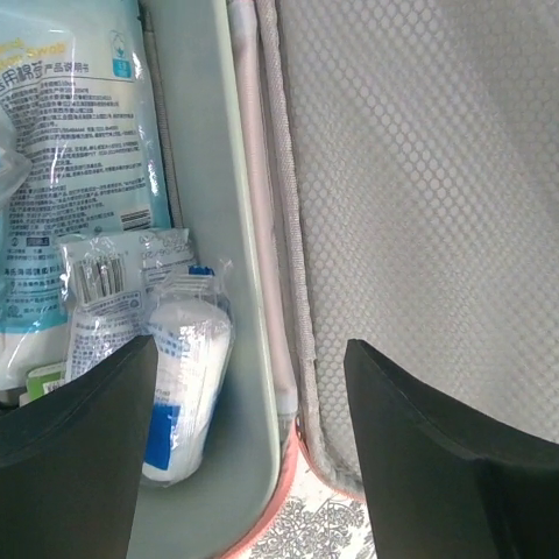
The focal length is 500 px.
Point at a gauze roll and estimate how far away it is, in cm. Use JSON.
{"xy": [190, 325], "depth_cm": 19.7}
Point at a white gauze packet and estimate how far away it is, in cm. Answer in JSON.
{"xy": [121, 262], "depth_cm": 20.1}
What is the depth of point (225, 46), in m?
0.171
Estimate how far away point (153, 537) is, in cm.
21.6
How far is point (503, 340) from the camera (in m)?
0.198
